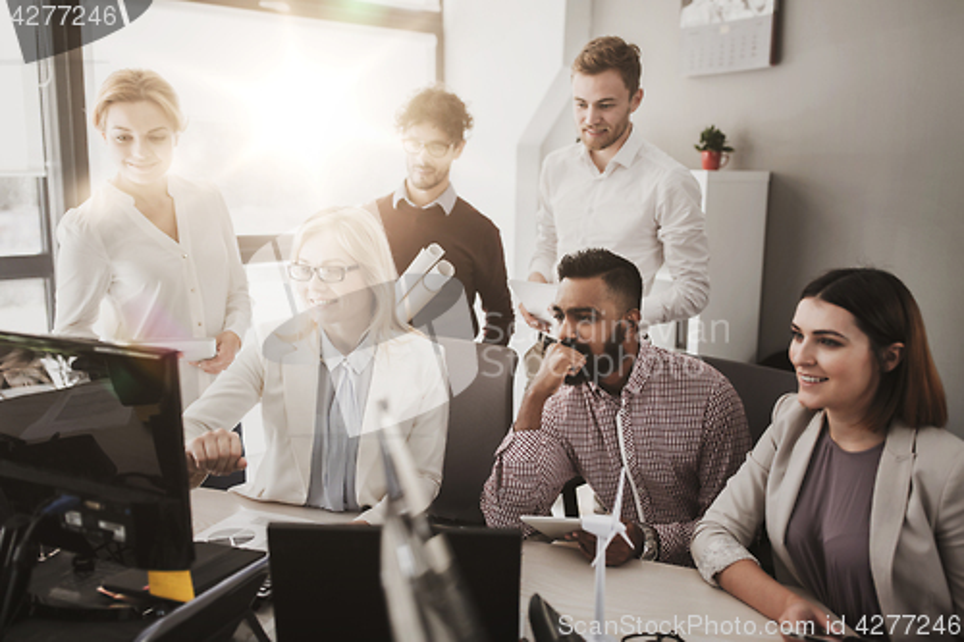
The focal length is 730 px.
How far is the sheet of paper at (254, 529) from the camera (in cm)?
138.7
